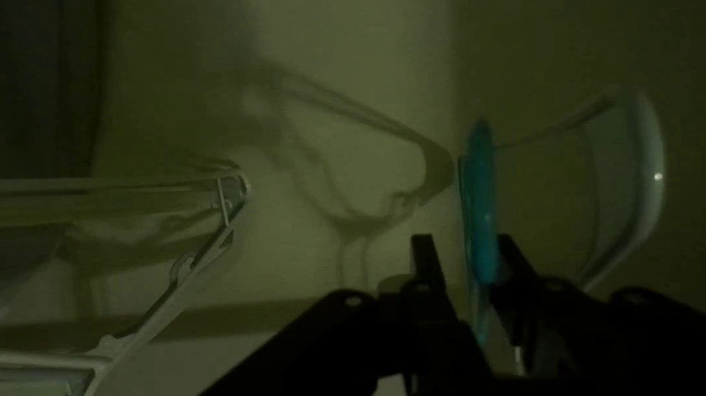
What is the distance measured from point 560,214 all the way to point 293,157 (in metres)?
0.32

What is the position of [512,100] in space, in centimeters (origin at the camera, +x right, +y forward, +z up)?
(18.2, 54.3, 11.1)

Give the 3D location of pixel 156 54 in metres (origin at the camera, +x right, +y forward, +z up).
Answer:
(-0.213, 0.542, 0.157)

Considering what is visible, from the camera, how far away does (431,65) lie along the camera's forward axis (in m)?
0.54

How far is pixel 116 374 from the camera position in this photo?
1.963 ft

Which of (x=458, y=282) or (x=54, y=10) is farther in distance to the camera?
(x=458, y=282)

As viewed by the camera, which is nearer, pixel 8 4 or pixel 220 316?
pixel 8 4

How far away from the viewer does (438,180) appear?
0.56 m

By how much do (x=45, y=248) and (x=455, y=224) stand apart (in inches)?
17.24

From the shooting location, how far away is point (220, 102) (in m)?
0.55

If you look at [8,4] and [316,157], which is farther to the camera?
[316,157]

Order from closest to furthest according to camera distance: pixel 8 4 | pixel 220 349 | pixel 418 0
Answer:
pixel 8 4
pixel 418 0
pixel 220 349

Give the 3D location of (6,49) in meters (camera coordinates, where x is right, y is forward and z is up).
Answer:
(-0.289, 0.422, 0.124)

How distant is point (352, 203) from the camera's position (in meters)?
0.56

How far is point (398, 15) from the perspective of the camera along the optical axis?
53.8cm

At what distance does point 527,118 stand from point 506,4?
129 millimetres

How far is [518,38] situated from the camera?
0.54 m

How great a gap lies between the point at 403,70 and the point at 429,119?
0.06 m

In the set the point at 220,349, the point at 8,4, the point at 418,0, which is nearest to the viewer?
the point at 8,4

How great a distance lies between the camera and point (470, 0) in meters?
0.54

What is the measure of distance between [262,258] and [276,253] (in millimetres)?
17

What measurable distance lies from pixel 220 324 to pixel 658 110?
564 mm

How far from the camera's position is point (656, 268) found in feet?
1.80
